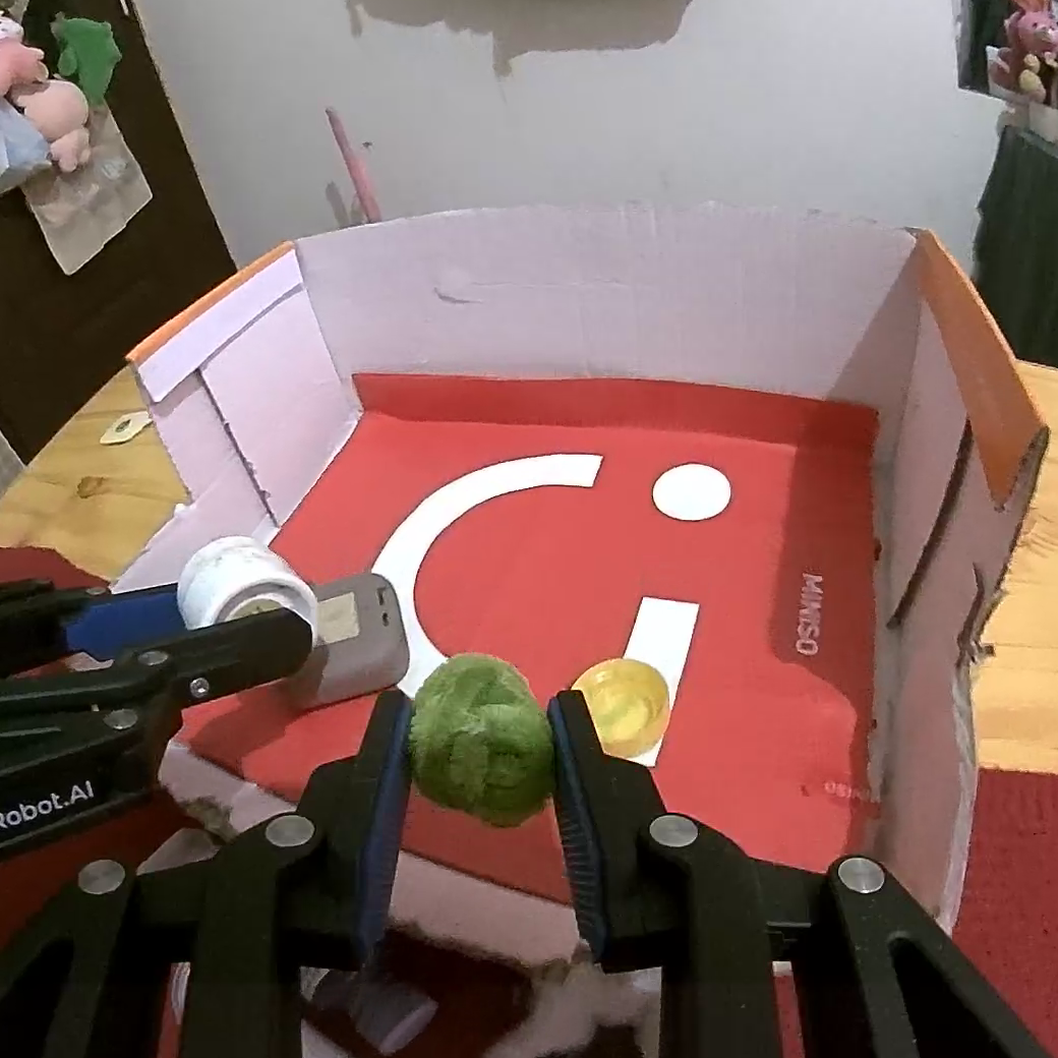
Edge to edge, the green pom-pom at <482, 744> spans 25 mm.
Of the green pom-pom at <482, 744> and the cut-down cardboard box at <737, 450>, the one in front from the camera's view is the green pom-pom.
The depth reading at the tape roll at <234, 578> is 154 mm.
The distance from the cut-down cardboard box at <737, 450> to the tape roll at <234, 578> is 206 mm.
